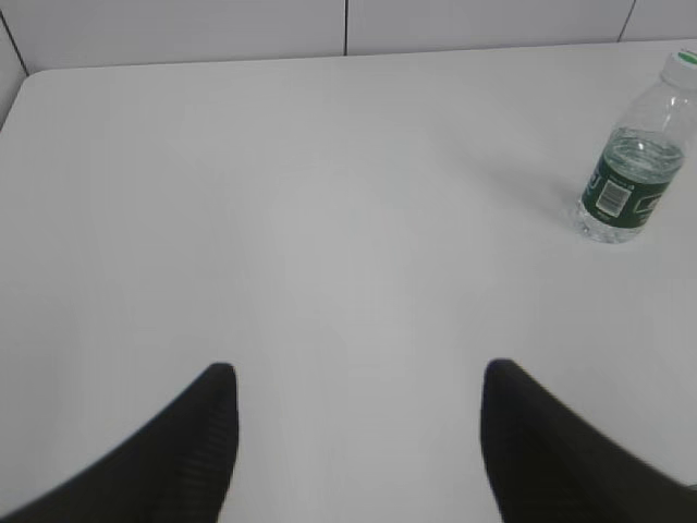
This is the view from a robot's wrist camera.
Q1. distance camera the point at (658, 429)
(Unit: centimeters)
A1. 37.9 centimeters

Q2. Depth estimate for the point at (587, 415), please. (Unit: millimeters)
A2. 384 millimeters

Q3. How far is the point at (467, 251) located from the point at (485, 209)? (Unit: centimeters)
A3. 6.1 centimeters

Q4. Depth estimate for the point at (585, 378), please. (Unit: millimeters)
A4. 404 millimeters

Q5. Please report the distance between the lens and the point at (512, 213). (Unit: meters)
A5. 0.524 meters

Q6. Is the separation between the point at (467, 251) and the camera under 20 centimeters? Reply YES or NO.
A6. NO

